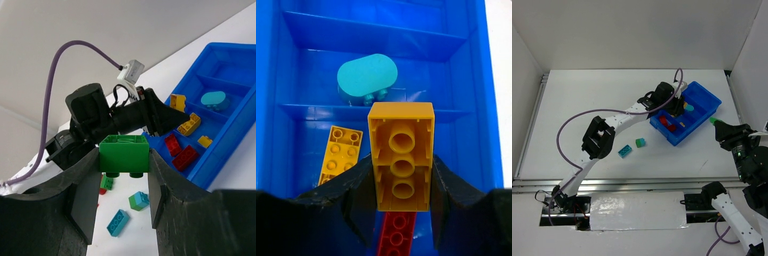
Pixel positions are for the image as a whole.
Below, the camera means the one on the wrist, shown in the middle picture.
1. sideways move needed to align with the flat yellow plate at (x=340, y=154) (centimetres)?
Close to 6 cm left.
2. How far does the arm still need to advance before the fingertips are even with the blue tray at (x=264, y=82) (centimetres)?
Close to 4 cm.
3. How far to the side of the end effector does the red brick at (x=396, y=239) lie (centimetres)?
Just about 1 cm left.
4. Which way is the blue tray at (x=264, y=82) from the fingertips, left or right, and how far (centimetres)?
From here, 10 cm left.
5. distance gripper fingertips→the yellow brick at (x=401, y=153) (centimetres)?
Around 4 cm to the yellow brick at (x=401, y=153).
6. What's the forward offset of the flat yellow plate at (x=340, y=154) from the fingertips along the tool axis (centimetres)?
Around 4 cm forward.
